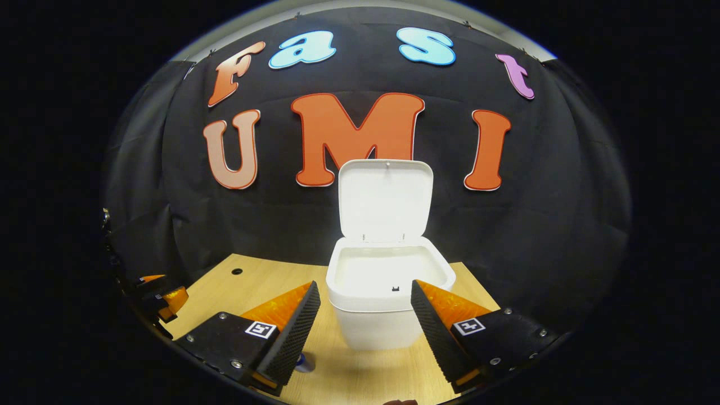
The bin lid width, in cm? 19.2 centimetres
Tell me how far into the scene the bin lid sits, measured from the camera. I need it in cm. 35.6 centimetres
